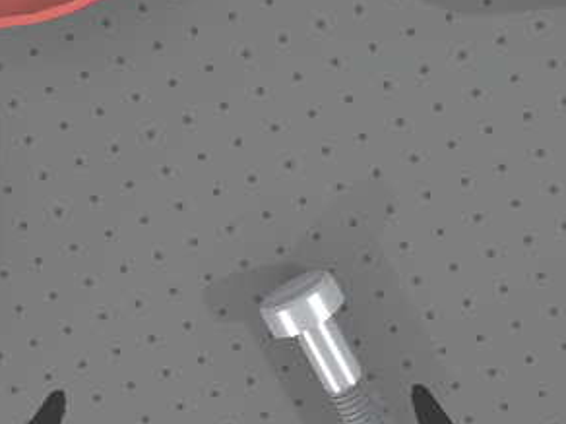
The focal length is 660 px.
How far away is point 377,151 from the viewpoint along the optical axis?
25.8 cm

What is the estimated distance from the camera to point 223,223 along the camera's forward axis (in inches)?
10.27

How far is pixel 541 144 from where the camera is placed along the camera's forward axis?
0.852ft

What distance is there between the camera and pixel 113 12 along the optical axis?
24.7cm

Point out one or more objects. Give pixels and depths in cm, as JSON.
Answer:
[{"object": "bolt", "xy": [336, 366], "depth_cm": 24.7}]

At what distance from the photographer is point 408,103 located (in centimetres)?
25.6

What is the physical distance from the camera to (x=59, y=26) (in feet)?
0.809
